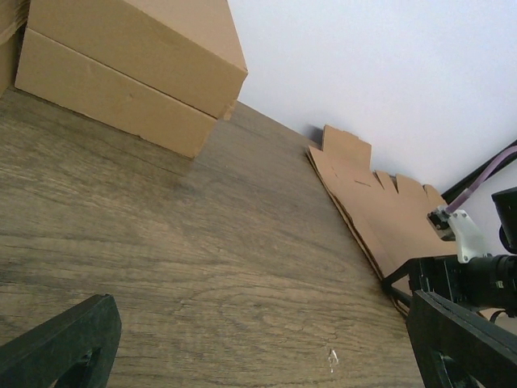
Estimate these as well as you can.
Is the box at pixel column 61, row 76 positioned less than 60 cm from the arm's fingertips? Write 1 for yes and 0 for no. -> 1
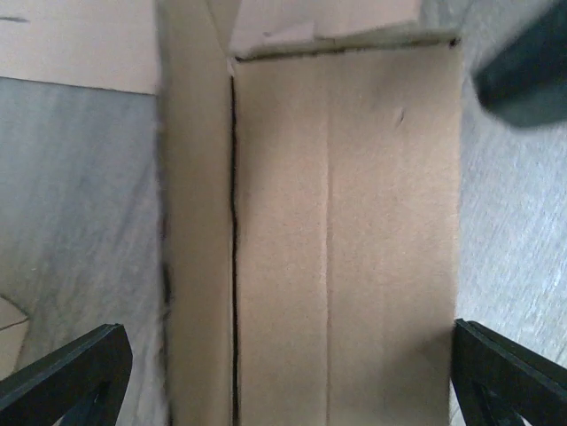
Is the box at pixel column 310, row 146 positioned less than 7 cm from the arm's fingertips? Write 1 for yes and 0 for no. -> 1
